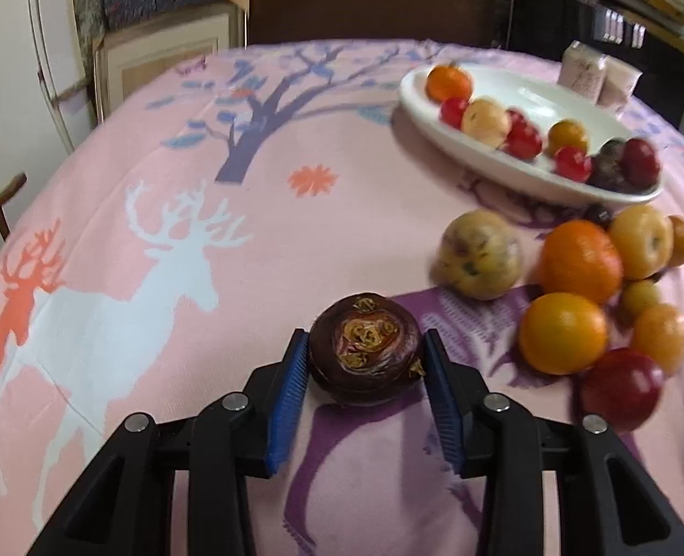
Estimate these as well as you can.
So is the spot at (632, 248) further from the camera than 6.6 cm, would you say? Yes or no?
Yes
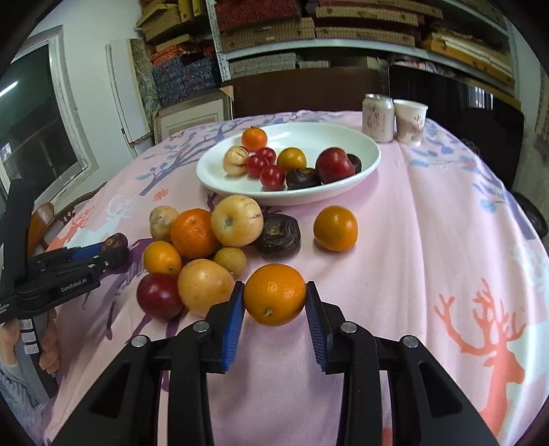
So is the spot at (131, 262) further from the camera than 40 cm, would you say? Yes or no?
No
